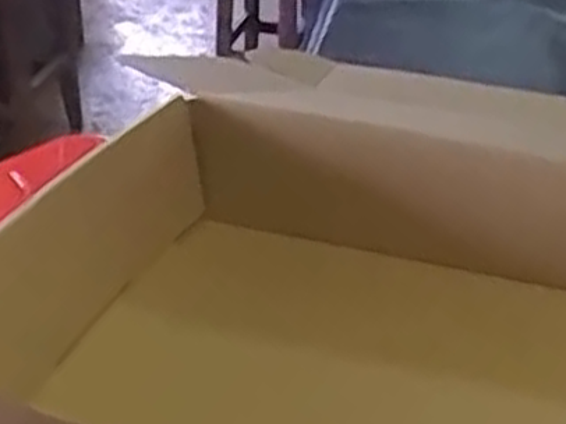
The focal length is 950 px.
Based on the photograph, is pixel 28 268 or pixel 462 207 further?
pixel 28 268

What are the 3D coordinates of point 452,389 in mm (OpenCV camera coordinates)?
(83, 87, 458)

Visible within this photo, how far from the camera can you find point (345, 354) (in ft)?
1.576

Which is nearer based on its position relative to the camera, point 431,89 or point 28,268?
point 28,268

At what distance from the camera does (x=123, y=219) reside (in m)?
0.654

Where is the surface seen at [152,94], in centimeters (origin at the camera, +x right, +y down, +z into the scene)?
(-36.4, -33.1, 269.9)

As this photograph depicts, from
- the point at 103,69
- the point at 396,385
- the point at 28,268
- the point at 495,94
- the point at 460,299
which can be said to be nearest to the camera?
the point at 396,385

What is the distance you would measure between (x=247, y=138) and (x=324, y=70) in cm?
31.5

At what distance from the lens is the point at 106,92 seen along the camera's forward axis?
8.770ft

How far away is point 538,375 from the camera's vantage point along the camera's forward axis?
46.7 cm

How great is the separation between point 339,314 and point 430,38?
0.729m

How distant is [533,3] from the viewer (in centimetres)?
111.0

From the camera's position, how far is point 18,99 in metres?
2.229

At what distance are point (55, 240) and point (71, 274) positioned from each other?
2.8 cm

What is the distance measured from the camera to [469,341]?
49.1cm

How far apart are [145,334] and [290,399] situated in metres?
0.088

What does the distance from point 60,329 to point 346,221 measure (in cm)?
24.7

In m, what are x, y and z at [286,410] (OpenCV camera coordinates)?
(0.002, 0.099, 0.470)

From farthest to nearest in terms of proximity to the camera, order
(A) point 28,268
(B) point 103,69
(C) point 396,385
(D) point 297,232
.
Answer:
1. (B) point 103,69
2. (A) point 28,268
3. (D) point 297,232
4. (C) point 396,385

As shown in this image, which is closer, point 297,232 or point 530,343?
point 530,343

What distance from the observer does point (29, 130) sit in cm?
223.8

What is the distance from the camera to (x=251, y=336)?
1.623 feet

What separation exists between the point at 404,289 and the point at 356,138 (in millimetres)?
95
